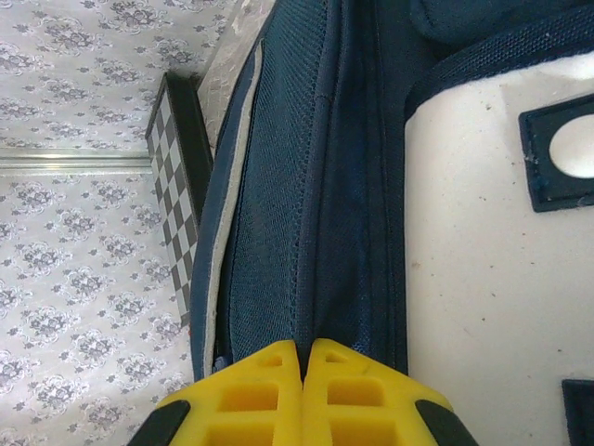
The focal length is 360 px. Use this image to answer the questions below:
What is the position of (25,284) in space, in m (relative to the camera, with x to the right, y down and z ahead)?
(-0.466, 0.105, 0.613)

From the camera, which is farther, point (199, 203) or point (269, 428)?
point (199, 203)

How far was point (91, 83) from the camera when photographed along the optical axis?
531 millimetres

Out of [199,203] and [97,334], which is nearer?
[199,203]

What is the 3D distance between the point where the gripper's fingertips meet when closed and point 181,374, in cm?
69.4

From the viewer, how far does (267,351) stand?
8.4cm

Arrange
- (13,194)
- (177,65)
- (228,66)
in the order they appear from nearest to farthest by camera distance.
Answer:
(228,66), (177,65), (13,194)

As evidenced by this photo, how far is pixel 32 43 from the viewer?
441mm

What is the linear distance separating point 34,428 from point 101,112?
517 mm

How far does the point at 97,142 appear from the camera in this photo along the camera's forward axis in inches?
27.13

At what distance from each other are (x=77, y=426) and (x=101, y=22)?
614mm

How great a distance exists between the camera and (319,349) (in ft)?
0.277

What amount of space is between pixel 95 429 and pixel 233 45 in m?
0.644

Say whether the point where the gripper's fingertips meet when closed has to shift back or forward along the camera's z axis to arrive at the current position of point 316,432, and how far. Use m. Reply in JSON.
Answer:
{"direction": "back", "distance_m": 0.038}

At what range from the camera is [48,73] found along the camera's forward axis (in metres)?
0.494

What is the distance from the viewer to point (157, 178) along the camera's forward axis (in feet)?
2.076

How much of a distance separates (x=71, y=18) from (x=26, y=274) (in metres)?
0.433

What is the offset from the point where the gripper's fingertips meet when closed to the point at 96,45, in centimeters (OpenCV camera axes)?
(-26.3, -26.7, 37.3)

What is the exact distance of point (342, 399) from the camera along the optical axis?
0.072 m

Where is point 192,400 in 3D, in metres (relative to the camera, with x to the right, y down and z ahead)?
(-0.019, 0.032, 0.064)

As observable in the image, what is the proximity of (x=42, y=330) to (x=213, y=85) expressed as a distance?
0.501 meters

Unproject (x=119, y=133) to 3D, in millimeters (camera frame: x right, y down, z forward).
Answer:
(-335, -169, 675)

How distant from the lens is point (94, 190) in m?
0.712

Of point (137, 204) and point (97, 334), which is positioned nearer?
point (97, 334)

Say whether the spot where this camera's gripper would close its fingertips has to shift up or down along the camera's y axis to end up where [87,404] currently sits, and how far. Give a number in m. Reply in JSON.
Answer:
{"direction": "down", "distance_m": 0.272}

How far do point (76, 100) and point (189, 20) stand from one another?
0.776 ft

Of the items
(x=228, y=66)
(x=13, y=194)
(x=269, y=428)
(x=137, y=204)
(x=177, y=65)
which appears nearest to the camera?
(x=269, y=428)
